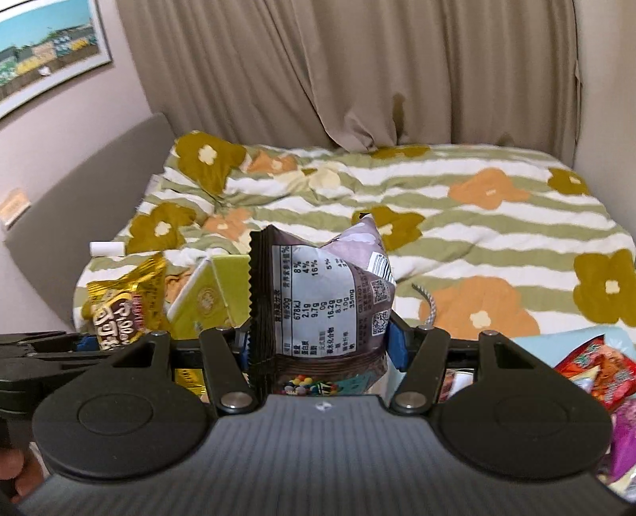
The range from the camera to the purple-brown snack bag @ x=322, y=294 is eleven centimetres.
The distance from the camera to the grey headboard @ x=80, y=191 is eighty-eight centimetres.
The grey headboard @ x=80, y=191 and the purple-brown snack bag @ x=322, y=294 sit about one hundred twenty-six centimetres from each other.
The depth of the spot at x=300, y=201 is one hundred two centimetres.
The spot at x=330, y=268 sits eleven centimetres from the camera.
